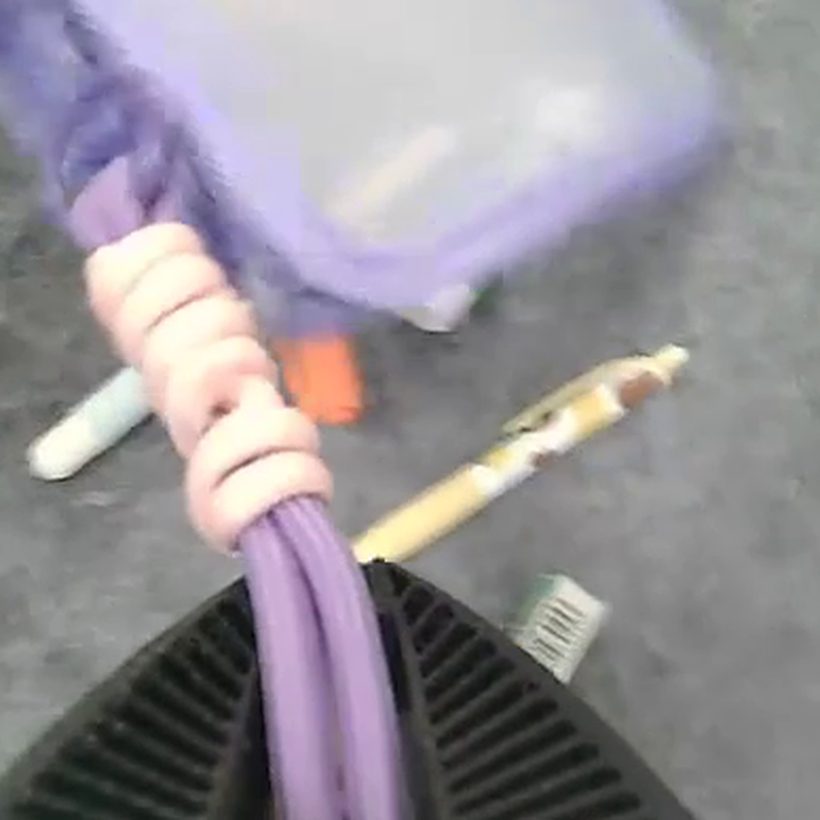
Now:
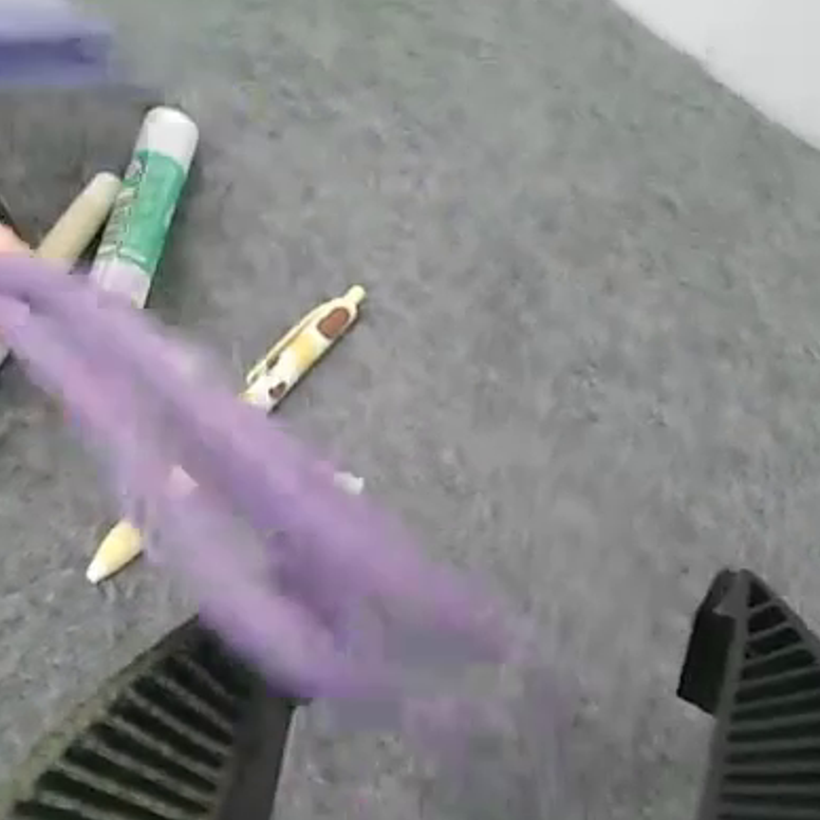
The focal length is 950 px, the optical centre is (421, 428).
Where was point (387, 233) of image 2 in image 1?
[734, 276]
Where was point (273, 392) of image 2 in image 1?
[537, 458]
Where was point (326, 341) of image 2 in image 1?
[621, 410]
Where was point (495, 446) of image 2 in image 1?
[772, 594]
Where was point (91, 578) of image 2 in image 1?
hidden
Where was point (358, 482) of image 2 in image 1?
[595, 596]
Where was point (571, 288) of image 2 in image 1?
out of view
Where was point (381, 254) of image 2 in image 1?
[717, 303]
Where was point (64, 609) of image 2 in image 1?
hidden
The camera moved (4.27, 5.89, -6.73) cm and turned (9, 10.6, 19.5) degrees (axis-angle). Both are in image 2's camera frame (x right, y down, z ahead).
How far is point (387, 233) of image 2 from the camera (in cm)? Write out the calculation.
Match in image 1: (734, 276)
Lens distortion: small
Corrected for the turn = (734, 276) rotated by (-9, -10.6, -19.5) degrees = (508, 366)
Shift in y = 366 - 233 = 133 px
Pixels from centre = 366 - 428 = -62 px
Depth = (focal length · move down - pixels from centre · move ahead) / shift = (950 · 5.89 - (-62) · (-6.73)) / 133 = (5595.5 - 417.26) / 133 = 5178.24 / 133 = 38.9 cm
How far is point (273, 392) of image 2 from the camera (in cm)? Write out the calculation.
Match in image 1: (537, 458)
Lens distortion: small
Corrected for the turn = (537, 458) rotated by (-9, -10.6, -19.5) degrees = (393, 595)
Shift in y = 595 - 392 = 203 px
Pixels from centre = 595 - 428 = 167 px
Depth = (focal length · move down - pixels from centre · move ahead) / shift = (950 · 5.89 - 167 · (-6.73)) / 203 = (5595.5 - (-1123.91)) / 203 = 6719.41 / 203 = 33.1 cm
